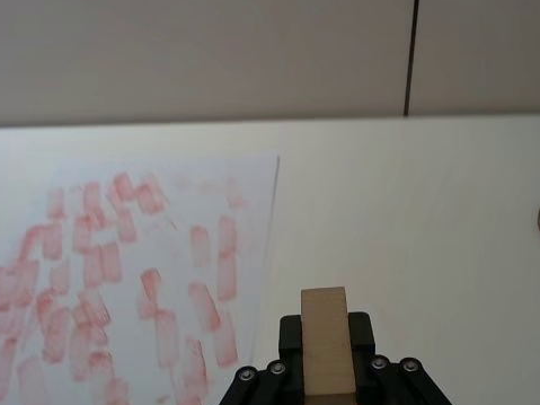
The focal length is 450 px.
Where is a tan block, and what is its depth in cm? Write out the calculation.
Position in the image: (325, 354)
Edge pixels: (302, 354), (352, 352)
Size in pixels = √((352 - 302)² + (354 - 352)²) = 50 px
True size ≈ 1.7 cm
Depth = focal length × true size / size in pixels = 450 × 1.7 / 50 = 15.3 cm
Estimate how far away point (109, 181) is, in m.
0.387
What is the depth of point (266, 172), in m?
0.385
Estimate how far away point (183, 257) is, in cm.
32.5
